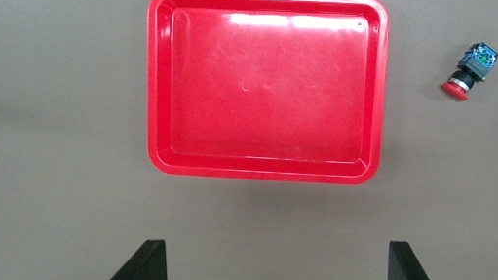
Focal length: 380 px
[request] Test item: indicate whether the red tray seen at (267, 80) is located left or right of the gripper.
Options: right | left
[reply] left
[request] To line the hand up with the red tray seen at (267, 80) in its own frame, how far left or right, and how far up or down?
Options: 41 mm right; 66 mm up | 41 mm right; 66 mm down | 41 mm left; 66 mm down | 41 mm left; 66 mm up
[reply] 41 mm left; 66 mm up
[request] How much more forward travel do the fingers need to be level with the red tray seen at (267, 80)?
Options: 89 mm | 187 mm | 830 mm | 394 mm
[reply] 394 mm
